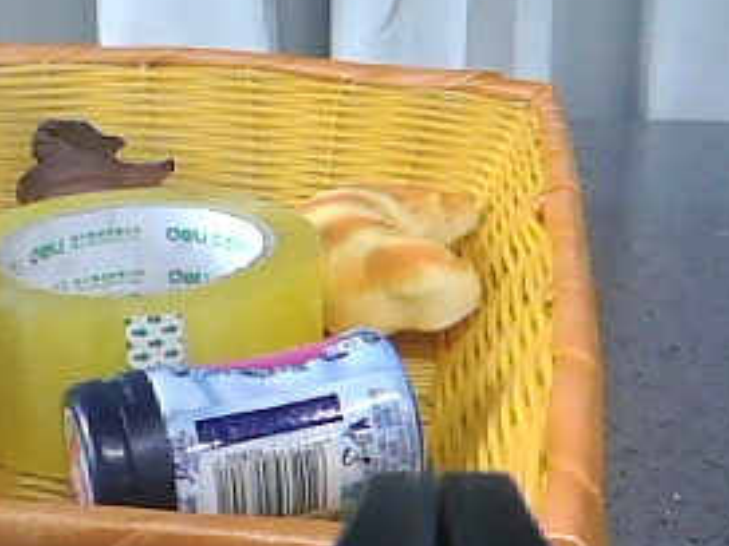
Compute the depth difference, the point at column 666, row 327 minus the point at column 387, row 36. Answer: Approximately -262 mm
